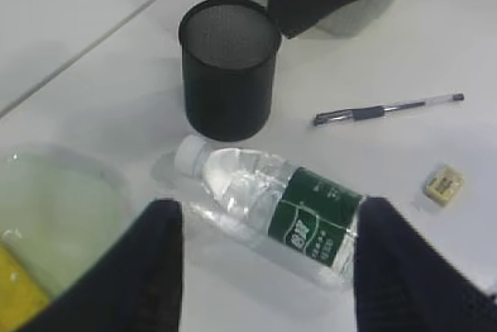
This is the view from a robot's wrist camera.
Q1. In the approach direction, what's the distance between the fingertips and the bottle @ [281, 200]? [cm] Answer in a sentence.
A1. Depth-wise, along the approach, the bottle @ [281, 200] lies in front of the fingers by 30 centimeters.

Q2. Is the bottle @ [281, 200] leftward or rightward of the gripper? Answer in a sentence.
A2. To line up with the bottle @ [281, 200], the gripper must shift right.

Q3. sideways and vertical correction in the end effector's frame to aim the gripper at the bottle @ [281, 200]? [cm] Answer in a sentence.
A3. The alignment correction needed for the bottle @ [281, 200] in the end effector's frame is 1 centimeter right and 18 centimeters down.

